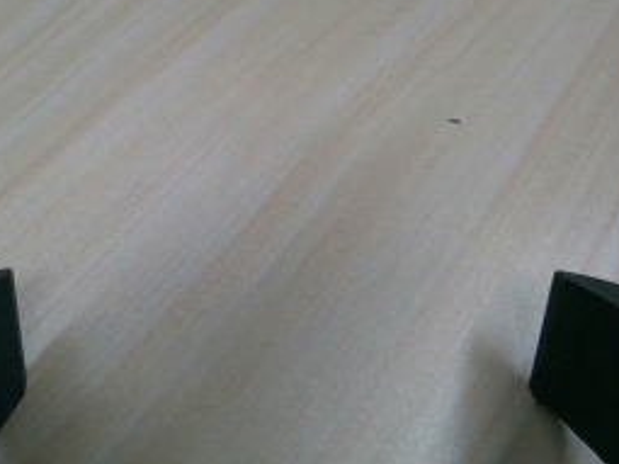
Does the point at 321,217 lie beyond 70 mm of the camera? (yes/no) Yes.
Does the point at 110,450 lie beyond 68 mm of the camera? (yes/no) Yes.
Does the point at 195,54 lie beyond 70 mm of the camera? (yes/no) Yes.
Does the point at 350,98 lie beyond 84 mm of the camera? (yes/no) Yes.
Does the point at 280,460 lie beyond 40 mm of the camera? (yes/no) Yes.
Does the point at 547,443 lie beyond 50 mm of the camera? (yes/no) Yes.
